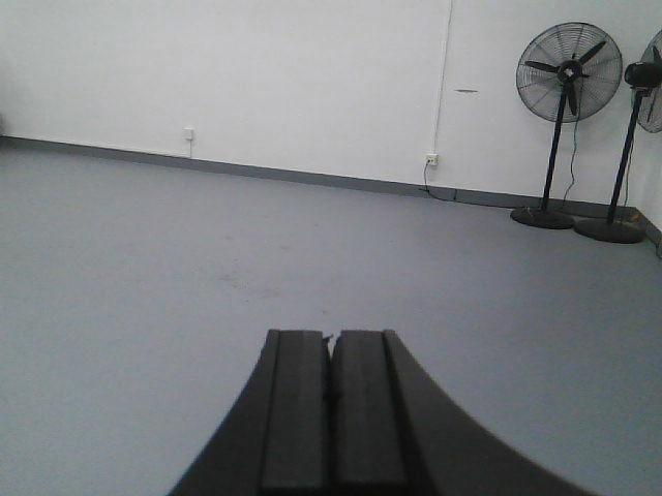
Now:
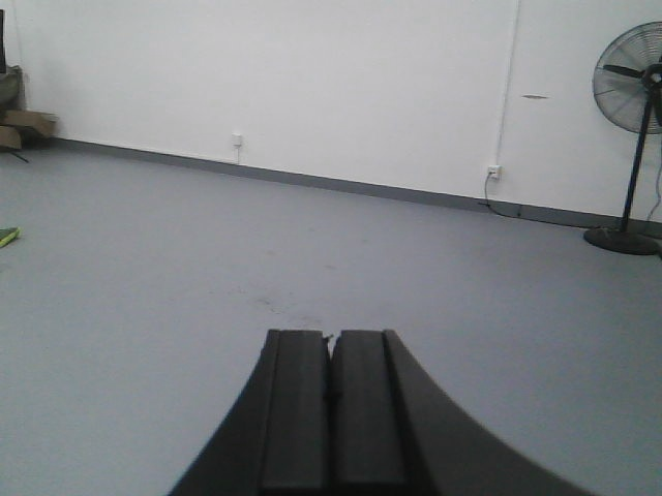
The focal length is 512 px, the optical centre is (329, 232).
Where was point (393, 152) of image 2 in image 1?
[340, 143]
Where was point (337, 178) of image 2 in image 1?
[288, 169]
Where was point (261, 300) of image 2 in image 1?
[223, 278]
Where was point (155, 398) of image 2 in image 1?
[134, 362]
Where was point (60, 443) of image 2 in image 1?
[50, 402]
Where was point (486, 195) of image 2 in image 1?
[425, 182]
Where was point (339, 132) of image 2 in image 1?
[289, 125]
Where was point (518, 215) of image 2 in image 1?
[454, 199]
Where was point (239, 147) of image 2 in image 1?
[191, 141]
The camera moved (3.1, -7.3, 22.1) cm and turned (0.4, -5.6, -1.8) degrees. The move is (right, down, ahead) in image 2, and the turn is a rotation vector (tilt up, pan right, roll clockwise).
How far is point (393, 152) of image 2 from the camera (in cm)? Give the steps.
Same point in image 1: (340, 143)
Lens distortion: small
With the camera's turn undone = (340, 143) rotated by (-0.4, 5.6, 1.8) degrees = (393, 147)
Parallax in y = 147 − 152 = -5 px, too small to triangulate
Depth by eye ≈ 374.1 cm
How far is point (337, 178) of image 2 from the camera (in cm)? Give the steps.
Same point in image 1: (288, 169)
Lens distortion: small
With the camera's turn undone = (288, 169) rotated by (-0.4, 5.6, 1.8) degrees = (340, 172)
Parallax in y = 172 − 178 = -6 px, too small to triangulate
Depth by eye ≈ 397.4 cm
